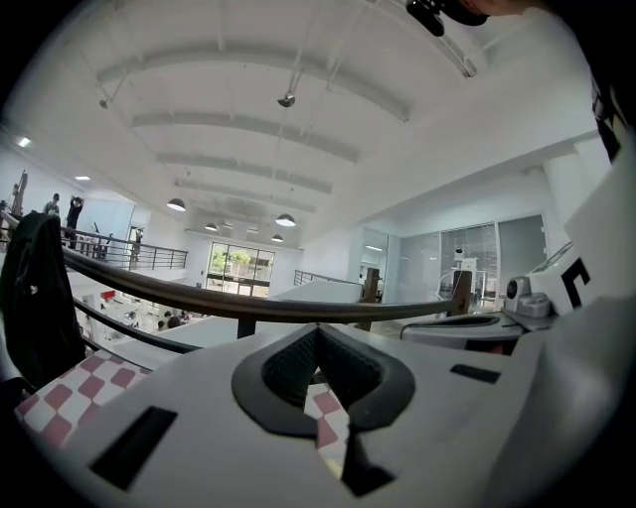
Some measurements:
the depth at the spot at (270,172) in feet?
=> ~12.5 ft.
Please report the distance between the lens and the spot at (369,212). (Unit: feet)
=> ~8.2 ft.
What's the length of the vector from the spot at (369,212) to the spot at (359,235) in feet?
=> ~3.4 ft.
